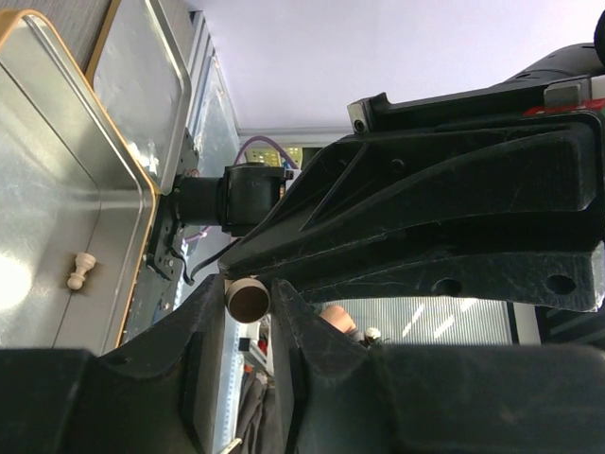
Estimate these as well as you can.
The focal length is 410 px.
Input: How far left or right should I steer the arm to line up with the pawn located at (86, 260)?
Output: 5.0 inches left.
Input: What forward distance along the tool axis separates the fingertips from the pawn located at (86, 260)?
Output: About 4.2 inches.
